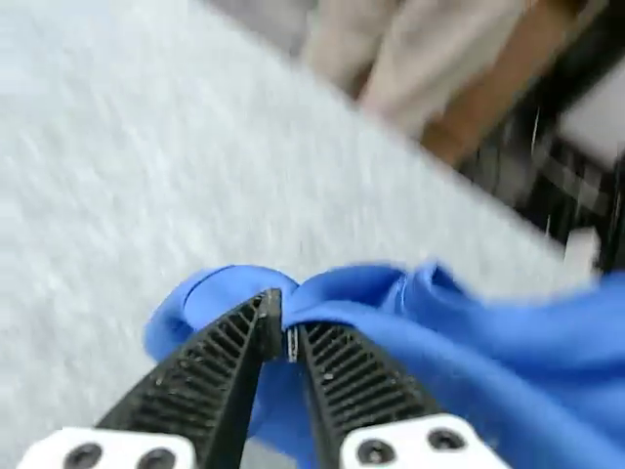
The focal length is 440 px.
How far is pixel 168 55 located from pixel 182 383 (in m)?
0.49

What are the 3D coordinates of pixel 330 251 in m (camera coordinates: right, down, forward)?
(0.028, 0.022, 0.418)

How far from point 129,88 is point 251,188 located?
17.6 centimetres

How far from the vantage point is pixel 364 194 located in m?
0.46

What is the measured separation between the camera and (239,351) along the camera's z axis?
10.3 centimetres

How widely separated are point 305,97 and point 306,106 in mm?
15

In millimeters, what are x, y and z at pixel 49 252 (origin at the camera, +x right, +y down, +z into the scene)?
(-205, 19, 363)

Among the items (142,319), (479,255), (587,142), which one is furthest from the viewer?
(587,142)

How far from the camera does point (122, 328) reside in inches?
13.52

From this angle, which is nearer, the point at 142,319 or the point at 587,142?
the point at 142,319

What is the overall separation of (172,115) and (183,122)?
0.046 feet

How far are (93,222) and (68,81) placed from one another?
0.18m

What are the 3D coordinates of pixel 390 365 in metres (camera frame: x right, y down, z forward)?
(0.019, 0.029, 0.096)

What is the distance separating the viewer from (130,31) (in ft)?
1.71

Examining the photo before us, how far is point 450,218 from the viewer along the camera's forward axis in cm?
46.7

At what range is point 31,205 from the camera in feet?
1.25

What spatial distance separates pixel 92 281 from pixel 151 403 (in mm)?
306

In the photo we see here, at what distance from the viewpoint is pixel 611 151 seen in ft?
4.40

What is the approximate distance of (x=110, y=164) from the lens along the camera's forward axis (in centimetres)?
42.0

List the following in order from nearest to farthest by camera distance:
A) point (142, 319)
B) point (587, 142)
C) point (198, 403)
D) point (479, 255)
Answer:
1. point (198, 403)
2. point (142, 319)
3. point (479, 255)
4. point (587, 142)

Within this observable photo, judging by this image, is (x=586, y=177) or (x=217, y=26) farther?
(x=586, y=177)

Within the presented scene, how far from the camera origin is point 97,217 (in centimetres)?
38.8

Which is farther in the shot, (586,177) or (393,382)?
(586,177)
